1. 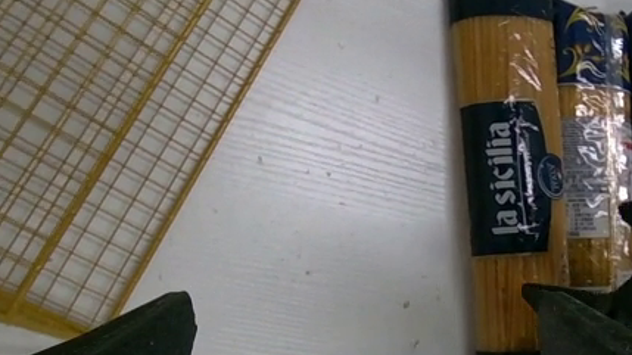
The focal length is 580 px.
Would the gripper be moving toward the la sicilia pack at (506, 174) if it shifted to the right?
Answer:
Yes.
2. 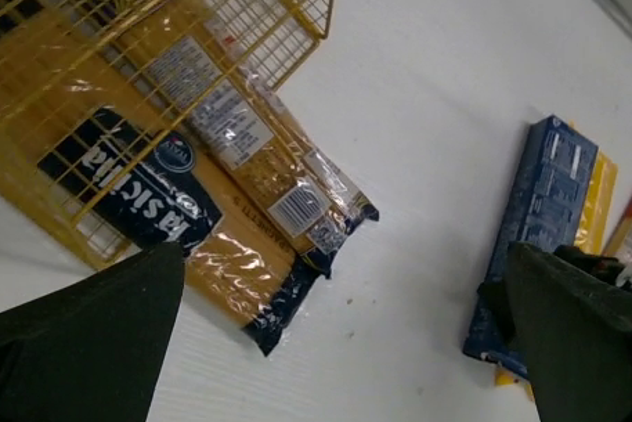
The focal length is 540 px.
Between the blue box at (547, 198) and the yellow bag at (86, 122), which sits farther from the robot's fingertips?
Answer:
The blue box.
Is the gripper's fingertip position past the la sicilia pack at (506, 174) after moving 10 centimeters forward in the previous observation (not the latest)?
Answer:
No.
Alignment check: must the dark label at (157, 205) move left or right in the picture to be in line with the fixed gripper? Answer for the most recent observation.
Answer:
Right.
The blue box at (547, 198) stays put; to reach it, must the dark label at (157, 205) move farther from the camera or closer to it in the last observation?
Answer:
Farther.
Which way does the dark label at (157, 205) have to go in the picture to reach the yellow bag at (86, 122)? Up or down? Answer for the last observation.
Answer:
Up.
